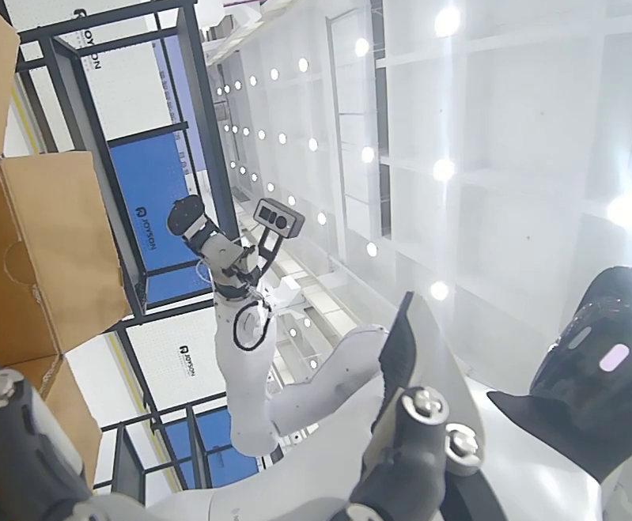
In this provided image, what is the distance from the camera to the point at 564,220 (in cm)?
488.8

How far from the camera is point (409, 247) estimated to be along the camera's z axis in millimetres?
6617

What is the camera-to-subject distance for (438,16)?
539.9 centimetres

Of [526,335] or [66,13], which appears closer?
[66,13]

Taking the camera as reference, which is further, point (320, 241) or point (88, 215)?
point (320, 241)

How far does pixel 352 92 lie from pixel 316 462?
7.14m

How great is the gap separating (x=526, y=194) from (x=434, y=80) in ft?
6.47

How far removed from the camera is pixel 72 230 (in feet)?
1.32

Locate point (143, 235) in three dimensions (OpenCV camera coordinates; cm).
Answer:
(-140.0, -21.8, 292.3)

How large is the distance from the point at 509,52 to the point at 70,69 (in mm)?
5235

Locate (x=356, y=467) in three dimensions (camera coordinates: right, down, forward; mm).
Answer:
(51, 257, 478)

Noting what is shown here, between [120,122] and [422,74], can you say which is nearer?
[120,122]

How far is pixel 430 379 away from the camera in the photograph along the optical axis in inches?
3.86

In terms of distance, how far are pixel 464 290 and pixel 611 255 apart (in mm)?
1689

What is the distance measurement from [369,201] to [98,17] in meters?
6.58

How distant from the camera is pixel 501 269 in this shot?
5.53 meters

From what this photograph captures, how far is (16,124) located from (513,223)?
5.40m

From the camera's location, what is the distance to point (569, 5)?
171.82 inches

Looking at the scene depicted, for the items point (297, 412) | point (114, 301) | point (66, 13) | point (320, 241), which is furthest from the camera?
point (320, 241)

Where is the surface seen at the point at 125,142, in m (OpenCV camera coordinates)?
(-1.406, -0.901, 2.638)

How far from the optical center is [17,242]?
13.34 inches

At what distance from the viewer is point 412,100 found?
605.5 cm

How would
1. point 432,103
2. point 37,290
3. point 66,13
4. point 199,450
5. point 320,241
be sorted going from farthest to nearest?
point 320,241, point 432,103, point 66,13, point 199,450, point 37,290
